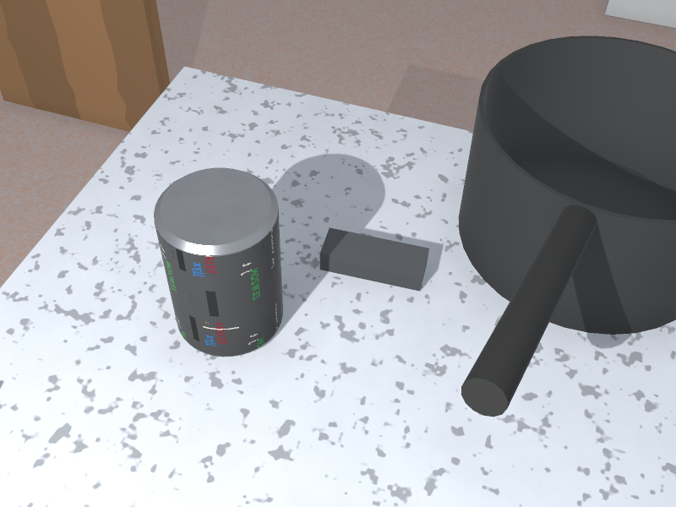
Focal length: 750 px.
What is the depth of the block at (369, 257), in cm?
54.8
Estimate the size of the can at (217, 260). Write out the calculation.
Physical span ≈ 12.5 cm
Endpoints: (214, 168), (222, 356)
Span in the image = √((222 − 214)² + (356 − 168)²) = 188 px
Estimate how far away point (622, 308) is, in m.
0.501
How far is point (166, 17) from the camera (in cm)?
247.0
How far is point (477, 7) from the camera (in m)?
2.567
